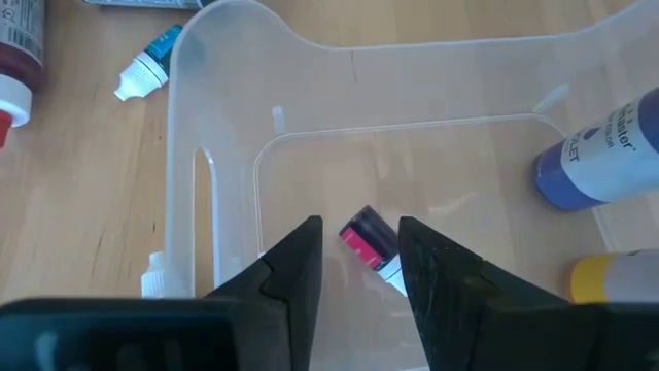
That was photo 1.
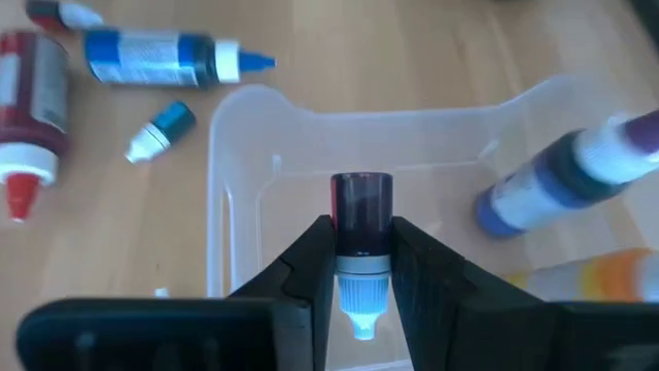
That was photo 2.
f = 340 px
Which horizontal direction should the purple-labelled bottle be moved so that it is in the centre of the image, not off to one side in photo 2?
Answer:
left
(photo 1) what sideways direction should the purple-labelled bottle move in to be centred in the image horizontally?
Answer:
left
